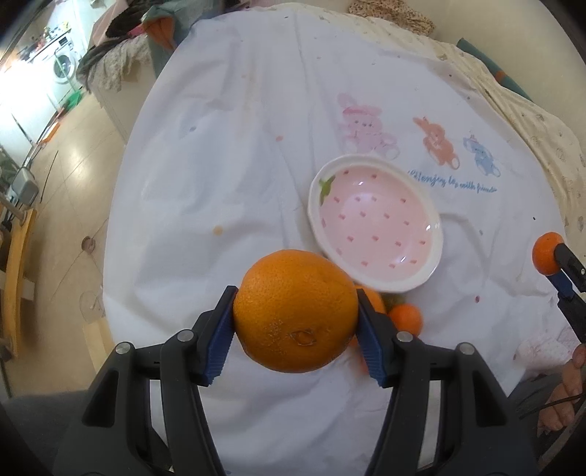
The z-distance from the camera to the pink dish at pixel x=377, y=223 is 0.295 meters.
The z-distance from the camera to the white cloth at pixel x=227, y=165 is 0.270 meters.
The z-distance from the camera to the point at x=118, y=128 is 0.596 meters.
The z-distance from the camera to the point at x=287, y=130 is 0.321 meters.
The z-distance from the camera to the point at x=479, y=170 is 0.368 meters.
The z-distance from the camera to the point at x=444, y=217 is 0.306 meters.
